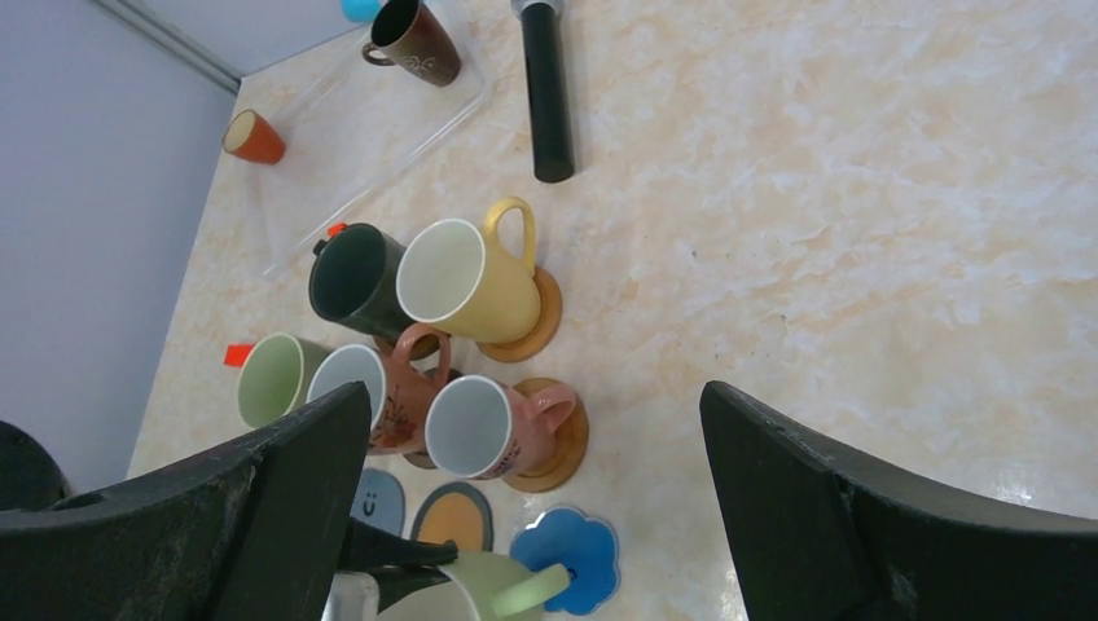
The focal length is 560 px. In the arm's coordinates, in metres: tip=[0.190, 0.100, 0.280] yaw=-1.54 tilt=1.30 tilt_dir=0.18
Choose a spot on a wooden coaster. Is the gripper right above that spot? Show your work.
Wooden coaster: at (505, 352)
Spot straight below the gripper: (734, 483)
Error right in the picture ≈ -0.174 m
Error up in the picture ≈ 0.116 m
Picture right, in the arm's axes = (cos(yaw), sin(yaw)) = (cos(-1.54), sin(-1.54)) = (0.031, -1.000)
Picture up, in the arm's axes = (-sin(yaw), cos(yaw)) = (1.000, 0.031)
Move = error right × picture right + error up × picture up = -0.174 × (0.031, -1.000) + 0.116 × (1.000, 0.031) = (0.111, 0.178) m
Target = tip + move = (0.190, 0.100) + (0.111, 0.178) = (0.301, 0.278) m
Distance to move = √(0.111² + 0.178²) = 0.210 m
Lined up (within 0.02 m)? 0.210 ≥ 0.02, so no
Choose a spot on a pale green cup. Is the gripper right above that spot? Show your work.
Pale green cup: at (284, 361)
Spot straight below the gripper: (734, 483)
Error right in the picture ≈ -0.377 m
Error up in the picture ≈ 0.122 m
Picture right, in the arm's axes = (cos(yaw), sin(yaw)) = (cos(-1.54), sin(-1.54)) = (0.031, -1.000)
Picture up, in the arm's axes = (-sin(yaw), cos(yaw)) = (1.000, 0.031)
Move = error right × picture right + error up × picture up = -0.377 × (0.031, -1.000) + 0.122 × (1.000, 0.031) = (0.110, 0.381) m
Target = tip + move = (0.190, 0.100) + (0.110, 0.381) = (0.300, 0.481) m
Distance to move = √(0.110² + 0.381²) = 0.397 m
Lined up (within 0.02 m)? 0.397 ≥ 0.02, so no
